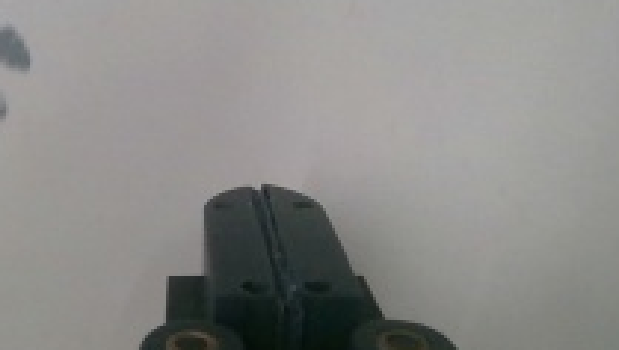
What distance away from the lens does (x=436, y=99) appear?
0.409 ft

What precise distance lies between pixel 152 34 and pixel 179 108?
0.064ft

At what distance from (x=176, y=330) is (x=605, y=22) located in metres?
0.10

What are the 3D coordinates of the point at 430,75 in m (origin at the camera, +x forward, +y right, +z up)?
(0.126, 0.022, 0.018)

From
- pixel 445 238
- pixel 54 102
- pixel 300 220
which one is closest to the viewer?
pixel 300 220

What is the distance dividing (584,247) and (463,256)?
0.02m

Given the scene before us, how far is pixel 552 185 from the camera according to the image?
4.62 inches

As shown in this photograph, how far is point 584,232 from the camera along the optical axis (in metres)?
0.11

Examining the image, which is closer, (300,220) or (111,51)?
(300,220)

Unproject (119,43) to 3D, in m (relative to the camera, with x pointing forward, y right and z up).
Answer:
(0.140, -0.042, 0.030)

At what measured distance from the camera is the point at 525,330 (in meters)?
0.11

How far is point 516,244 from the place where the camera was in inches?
4.53

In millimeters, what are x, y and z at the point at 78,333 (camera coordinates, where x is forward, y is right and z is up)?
(122, -46, -32)

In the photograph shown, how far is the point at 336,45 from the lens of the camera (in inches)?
5.17

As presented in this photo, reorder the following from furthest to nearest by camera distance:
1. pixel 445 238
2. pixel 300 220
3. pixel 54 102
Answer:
pixel 54 102, pixel 445 238, pixel 300 220

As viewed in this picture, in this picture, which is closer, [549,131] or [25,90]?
[549,131]

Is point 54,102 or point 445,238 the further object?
point 54,102

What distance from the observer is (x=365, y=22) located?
0.432ft

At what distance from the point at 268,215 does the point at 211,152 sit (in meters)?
0.04

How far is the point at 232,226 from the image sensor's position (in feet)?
0.29

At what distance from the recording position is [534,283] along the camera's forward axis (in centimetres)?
11.3

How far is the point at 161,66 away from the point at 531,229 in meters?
0.08
